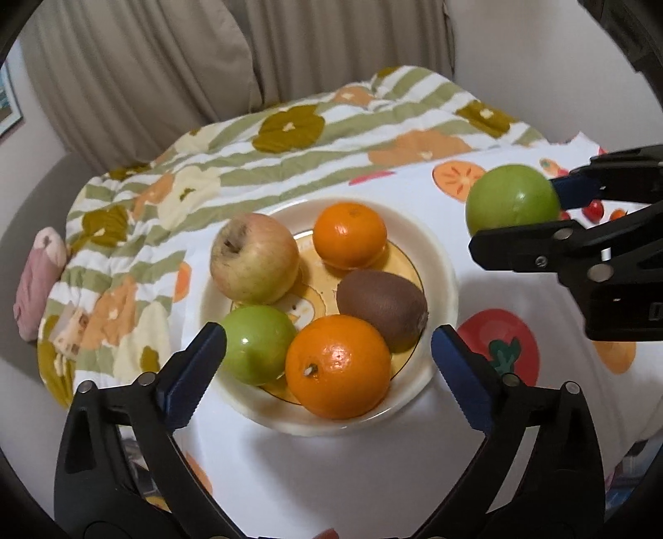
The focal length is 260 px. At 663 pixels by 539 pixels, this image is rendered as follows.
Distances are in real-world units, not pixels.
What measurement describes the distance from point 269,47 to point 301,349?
3.957 feet

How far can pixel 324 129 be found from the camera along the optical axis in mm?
718

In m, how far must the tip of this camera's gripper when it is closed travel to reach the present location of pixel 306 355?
0.022

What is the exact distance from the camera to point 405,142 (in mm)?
642

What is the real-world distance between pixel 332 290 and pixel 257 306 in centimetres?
6.7

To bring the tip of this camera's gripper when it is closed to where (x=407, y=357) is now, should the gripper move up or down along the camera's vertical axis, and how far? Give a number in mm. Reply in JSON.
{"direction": "down", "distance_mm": 36}

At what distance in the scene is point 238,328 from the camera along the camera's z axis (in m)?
0.147

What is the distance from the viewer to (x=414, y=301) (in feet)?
0.496

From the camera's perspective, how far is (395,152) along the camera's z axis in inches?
24.44

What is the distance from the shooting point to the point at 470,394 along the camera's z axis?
7.0 centimetres

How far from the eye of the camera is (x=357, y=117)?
2.290ft

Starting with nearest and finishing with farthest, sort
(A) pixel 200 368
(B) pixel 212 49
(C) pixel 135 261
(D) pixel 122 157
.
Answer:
(A) pixel 200 368, (C) pixel 135 261, (B) pixel 212 49, (D) pixel 122 157

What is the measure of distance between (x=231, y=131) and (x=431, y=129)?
0.744m

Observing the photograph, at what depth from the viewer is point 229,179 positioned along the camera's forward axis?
671 millimetres

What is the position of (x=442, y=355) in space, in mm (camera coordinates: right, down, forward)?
(49, 44, 97)

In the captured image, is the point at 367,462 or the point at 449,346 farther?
the point at 367,462

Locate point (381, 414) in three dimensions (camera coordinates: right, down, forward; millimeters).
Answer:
(28, 88, 118)

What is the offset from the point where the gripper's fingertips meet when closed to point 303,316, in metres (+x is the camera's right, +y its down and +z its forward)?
(-0.020, 0.015, 0.066)

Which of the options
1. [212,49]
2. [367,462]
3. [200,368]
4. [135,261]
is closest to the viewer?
[200,368]

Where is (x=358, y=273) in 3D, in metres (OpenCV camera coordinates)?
(0.019, 0.013, 0.175)

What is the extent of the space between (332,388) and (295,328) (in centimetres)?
5.8

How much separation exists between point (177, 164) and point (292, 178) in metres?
0.542

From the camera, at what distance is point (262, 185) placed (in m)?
0.662

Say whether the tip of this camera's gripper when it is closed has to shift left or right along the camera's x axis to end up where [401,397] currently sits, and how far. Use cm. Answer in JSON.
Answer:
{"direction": "right", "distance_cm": 4.0}

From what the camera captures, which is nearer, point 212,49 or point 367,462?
point 367,462

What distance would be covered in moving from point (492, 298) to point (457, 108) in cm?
88.5

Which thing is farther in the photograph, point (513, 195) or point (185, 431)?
point (185, 431)
